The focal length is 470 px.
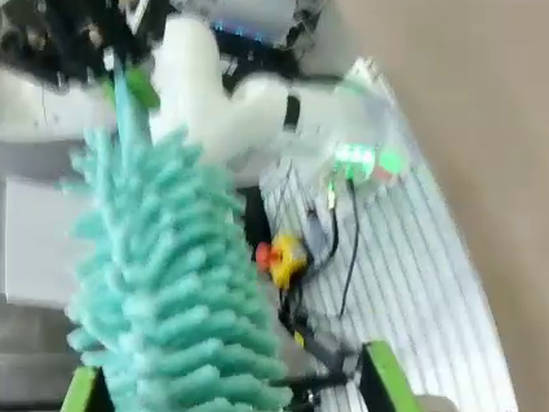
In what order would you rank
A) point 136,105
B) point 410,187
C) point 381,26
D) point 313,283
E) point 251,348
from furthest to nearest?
1. point 313,283
2. point 410,187
3. point 381,26
4. point 136,105
5. point 251,348

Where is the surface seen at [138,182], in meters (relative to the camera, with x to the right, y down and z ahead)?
(-0.063, -0.011, 0.210)

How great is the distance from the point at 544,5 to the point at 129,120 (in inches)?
16.80

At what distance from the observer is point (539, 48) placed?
1.330 ft

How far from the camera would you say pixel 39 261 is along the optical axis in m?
0.736

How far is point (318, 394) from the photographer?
80.0cm

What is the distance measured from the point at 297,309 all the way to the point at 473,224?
51.9 cm

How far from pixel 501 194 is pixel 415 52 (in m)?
0.219

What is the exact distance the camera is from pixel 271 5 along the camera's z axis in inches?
80.38

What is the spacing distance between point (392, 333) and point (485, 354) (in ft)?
0.591

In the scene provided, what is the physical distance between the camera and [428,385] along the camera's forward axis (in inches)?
25.56

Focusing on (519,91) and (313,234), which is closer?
(519,91)

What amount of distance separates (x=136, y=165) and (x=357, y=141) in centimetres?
58.0

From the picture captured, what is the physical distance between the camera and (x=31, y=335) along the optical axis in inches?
91.21

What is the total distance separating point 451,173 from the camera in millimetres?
500

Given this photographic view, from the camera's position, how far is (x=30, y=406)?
409 mm

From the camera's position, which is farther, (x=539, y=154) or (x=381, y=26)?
(x=381, y=26)

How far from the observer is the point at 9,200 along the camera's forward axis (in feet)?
3.089

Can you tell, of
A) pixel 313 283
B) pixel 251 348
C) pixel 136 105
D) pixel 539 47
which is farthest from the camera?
pixel 313 283

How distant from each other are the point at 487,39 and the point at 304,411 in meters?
0.662

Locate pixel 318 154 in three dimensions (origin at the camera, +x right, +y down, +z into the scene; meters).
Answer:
(0.073, -0.084, 0.756)

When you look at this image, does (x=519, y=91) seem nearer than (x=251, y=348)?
No

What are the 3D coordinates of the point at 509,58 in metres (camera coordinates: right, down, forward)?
(0.254, -0.156, 0.437)
